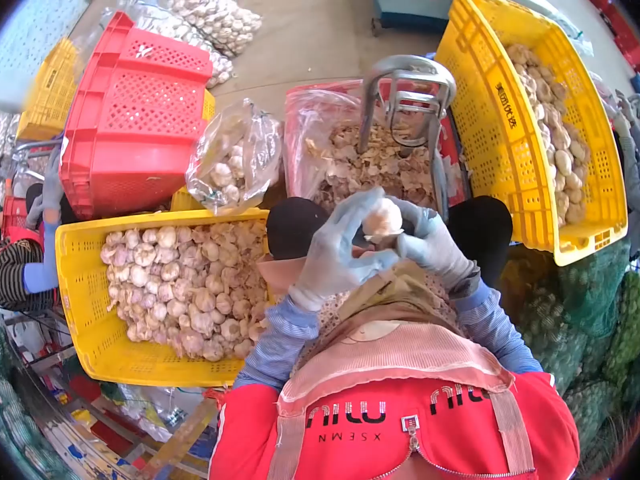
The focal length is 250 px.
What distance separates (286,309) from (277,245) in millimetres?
143

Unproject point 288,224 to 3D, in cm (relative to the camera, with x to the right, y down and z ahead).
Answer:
(-5.6, -2.7, 42.9)

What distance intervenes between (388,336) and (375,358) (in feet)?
0.127

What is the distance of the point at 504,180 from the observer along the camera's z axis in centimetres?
38.8

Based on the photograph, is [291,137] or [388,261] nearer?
[388,261]

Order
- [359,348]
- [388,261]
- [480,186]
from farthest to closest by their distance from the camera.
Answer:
[480,186] → [359,348] → [388,261]

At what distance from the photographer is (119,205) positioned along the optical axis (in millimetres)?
546

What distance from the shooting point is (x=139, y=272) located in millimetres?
520

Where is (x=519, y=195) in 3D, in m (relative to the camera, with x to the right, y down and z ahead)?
(0.374, -0.082, 0.344)

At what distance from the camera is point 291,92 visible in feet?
1.869

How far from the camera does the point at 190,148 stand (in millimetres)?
453

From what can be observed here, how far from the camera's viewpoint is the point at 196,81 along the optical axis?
0.451m

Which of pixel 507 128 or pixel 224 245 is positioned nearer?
pixel 507 128

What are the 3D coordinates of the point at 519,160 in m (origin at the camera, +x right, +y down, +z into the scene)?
(0.369, -0.145, 0.325)

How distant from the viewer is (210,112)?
0.830m

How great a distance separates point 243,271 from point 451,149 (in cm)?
63.4

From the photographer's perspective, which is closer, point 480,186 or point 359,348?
point 359,348

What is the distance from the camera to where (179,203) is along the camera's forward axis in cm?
63.7

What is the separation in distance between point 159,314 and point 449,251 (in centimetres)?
72.1

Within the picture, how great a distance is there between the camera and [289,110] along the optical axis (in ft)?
1.844

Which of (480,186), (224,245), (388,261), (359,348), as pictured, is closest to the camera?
(388,261)

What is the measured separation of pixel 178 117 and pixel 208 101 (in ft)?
1.735

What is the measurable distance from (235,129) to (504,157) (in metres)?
0.601
